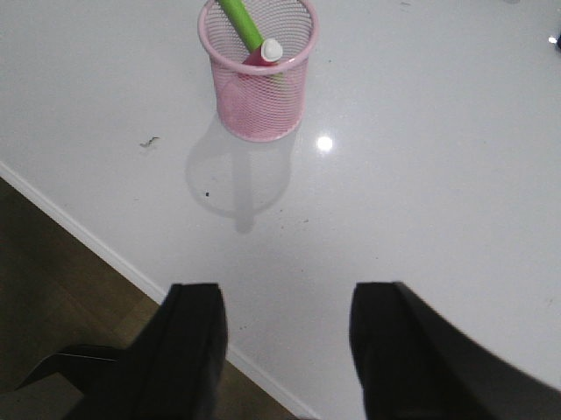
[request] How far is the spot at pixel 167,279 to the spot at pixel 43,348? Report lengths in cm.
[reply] Around 94.4 centimetres
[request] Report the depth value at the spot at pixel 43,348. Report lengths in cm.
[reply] Around 108.1 centimetres
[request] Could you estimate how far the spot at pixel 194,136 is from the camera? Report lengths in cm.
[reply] Around 39.4 centimetres
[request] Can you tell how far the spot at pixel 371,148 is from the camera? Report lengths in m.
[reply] Around 0.393 metres
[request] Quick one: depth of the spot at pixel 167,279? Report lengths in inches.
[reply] Around 13.3 inches
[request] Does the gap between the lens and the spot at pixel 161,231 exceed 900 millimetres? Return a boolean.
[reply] False
